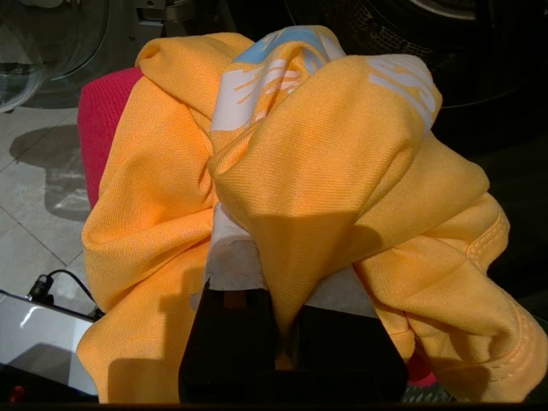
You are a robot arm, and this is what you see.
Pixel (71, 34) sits 48 cm from the camera.
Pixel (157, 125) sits 11 cm from the camera.
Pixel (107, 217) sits 11 cm from the camera.
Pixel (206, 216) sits 11 cm from the camera.
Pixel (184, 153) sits 11 cm from the camera.
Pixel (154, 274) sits 11 cm from the camera.
